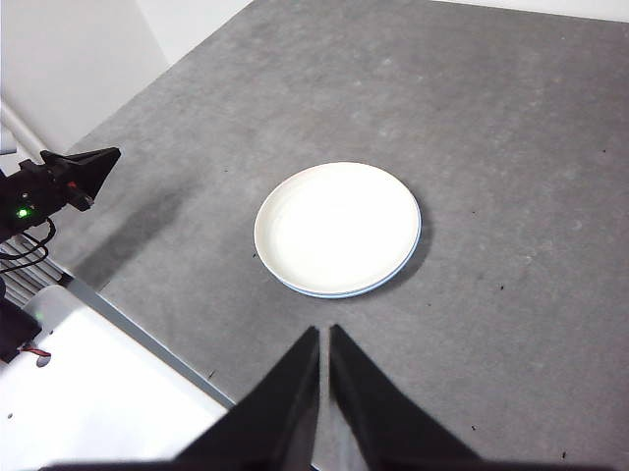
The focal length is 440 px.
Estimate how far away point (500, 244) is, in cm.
50.2
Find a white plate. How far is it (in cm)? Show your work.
Location: (337, 230)
Opposite edges: (283, 283), (391, 176)
Apparent span = √((391 - 283)² + (283 - 176)²) = 152 px
Real span ≈ 19.2 cm
Distance from the camera = focal length × real span / apparent span = 440 × 19.2 / 152 = 55.6 cm
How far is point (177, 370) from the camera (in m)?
0.502
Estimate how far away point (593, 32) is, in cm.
68.3
